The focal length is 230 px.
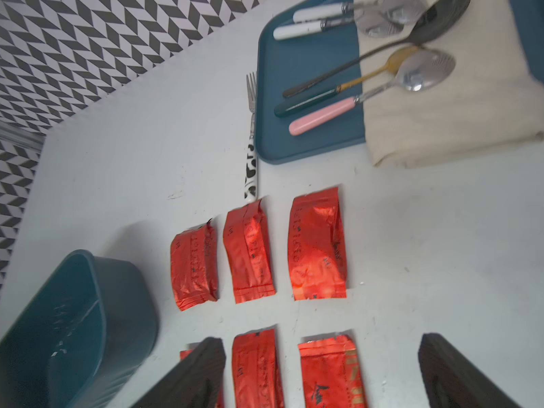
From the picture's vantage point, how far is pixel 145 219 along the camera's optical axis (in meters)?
0.38

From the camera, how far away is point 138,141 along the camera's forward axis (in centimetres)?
45.4

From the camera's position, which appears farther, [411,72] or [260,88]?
[260,88]

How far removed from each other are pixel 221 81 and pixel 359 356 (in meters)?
0.40

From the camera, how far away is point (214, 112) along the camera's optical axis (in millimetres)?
374

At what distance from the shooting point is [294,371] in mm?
211

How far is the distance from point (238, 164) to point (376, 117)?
0.18m

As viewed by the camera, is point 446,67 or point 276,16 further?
point 276,16

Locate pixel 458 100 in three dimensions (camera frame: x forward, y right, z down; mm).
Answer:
(184, 165, -86)

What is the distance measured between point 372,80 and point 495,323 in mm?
235

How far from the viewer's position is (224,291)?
27.5 centimetres

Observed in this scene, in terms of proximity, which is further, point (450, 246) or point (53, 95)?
point (53, 95)

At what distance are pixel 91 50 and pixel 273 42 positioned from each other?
38.7 centimetres

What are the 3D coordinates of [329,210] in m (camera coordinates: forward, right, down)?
(0.221, 0.059, 0.007)

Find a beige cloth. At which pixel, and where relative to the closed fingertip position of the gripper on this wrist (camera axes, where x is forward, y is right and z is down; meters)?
(459, 116), offset (0.089, 0.145, -0.125)

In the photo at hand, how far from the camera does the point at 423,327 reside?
0.554 ft

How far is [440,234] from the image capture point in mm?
179

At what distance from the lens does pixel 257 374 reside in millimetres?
217
